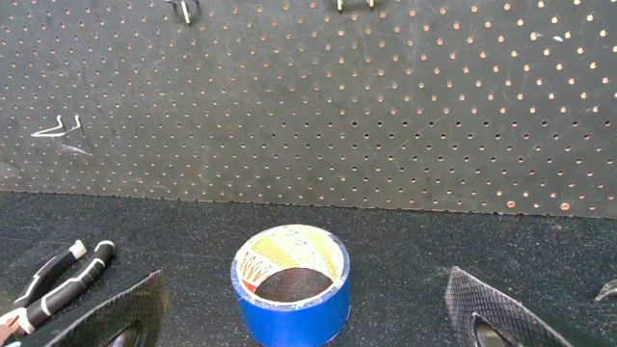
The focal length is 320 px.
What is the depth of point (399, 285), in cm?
27.6
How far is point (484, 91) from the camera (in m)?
0.294
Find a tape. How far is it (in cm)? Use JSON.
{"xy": [289, 308], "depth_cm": 20.6}
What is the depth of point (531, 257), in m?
0.290
